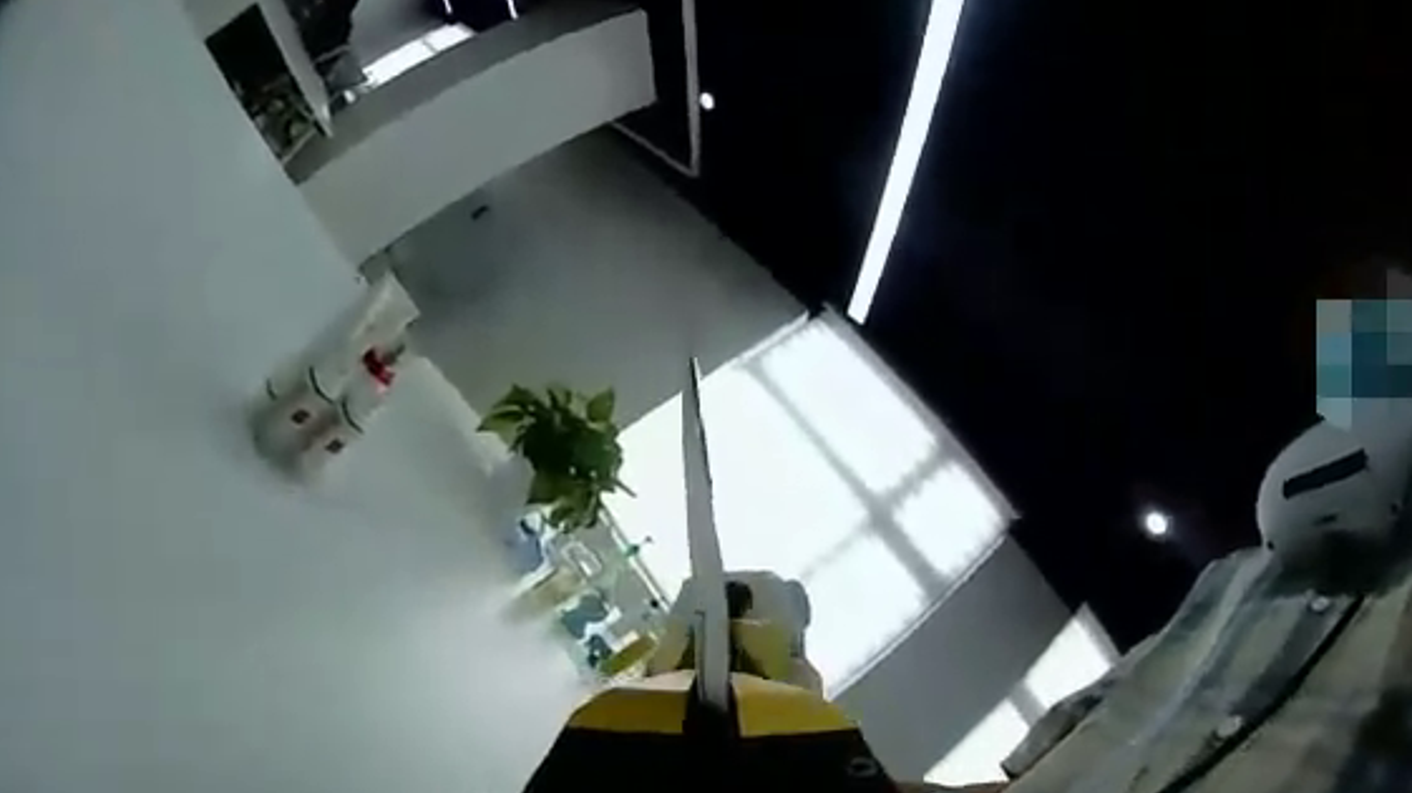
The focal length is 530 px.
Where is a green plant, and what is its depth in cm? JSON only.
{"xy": [562, 429], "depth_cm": 120.2}
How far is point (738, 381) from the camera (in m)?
2.936
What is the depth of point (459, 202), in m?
3.371
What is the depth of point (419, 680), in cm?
37.9
